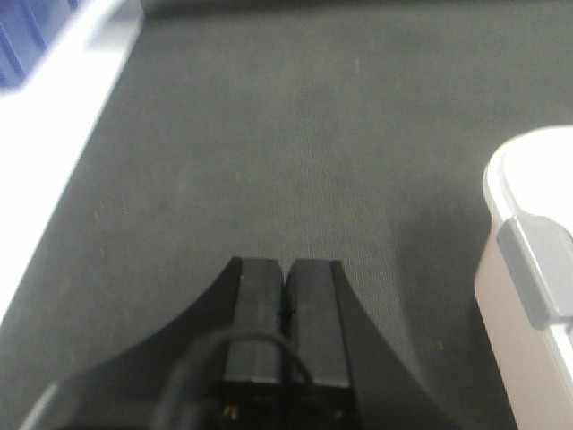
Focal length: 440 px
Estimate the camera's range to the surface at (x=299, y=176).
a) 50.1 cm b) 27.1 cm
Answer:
a
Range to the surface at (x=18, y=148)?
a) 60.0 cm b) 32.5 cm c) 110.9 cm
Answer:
a
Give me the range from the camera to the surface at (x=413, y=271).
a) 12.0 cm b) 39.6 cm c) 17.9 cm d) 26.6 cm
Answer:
b
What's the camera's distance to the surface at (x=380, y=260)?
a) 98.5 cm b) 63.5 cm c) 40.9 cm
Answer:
c
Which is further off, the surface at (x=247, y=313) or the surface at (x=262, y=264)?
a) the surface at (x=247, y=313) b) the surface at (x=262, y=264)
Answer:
b
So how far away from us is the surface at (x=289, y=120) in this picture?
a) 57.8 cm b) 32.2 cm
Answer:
a
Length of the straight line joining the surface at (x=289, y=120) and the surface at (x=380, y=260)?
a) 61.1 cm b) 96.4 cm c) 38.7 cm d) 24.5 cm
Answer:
d
